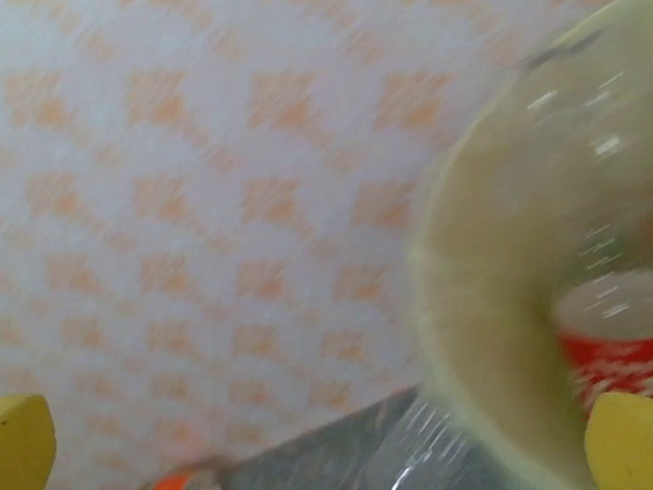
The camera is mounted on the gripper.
Shifting the gripper to the camera's right: is that moving closer to the red-labelled bottle at x=638, y=356?
yes
Compared with panning right, does panning the camera left carry more or less chance of the red-labelled bottle at x=638, y=356 blocking the middle of the view?
less
